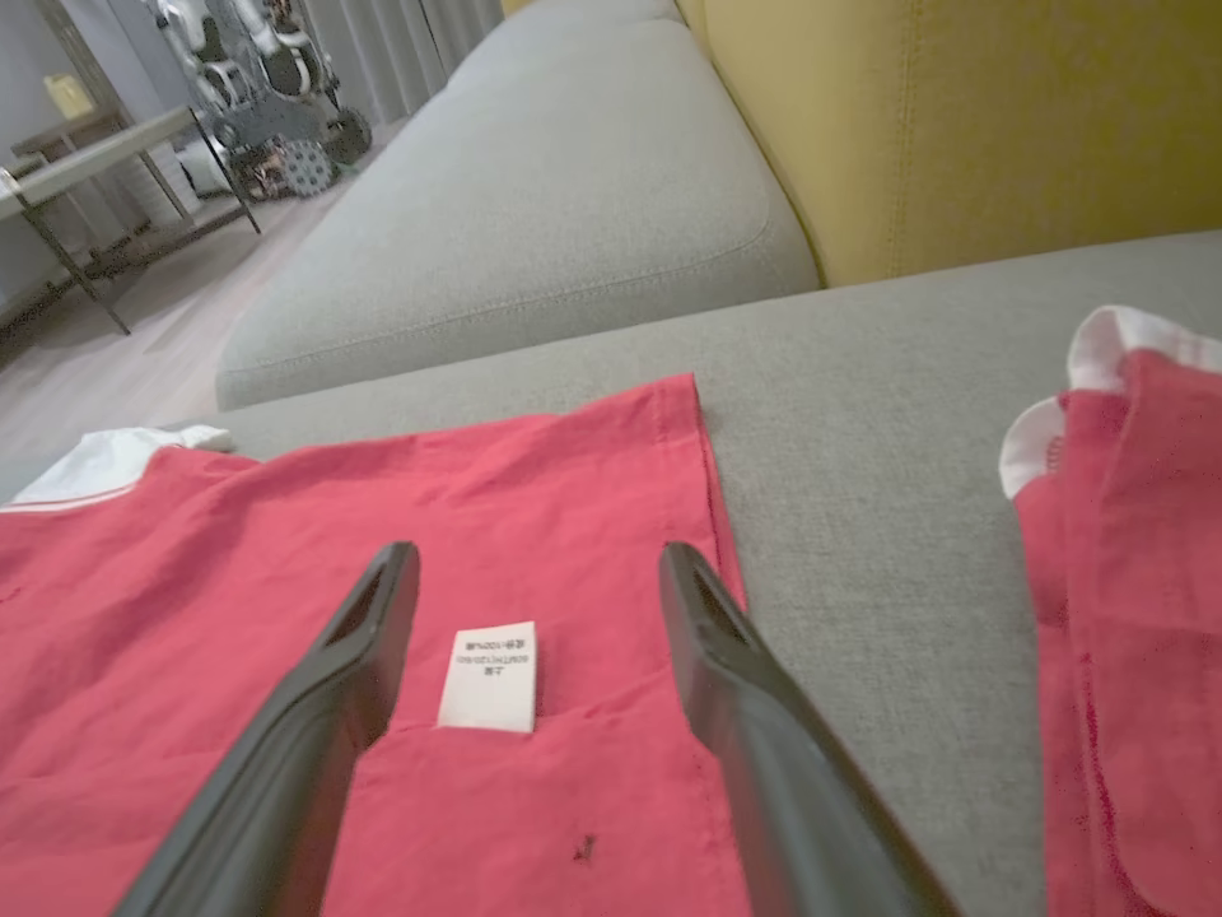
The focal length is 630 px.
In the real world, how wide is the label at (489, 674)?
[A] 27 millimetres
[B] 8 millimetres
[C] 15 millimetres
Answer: A
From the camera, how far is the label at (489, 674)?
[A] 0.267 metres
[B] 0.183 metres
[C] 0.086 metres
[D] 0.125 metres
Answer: B
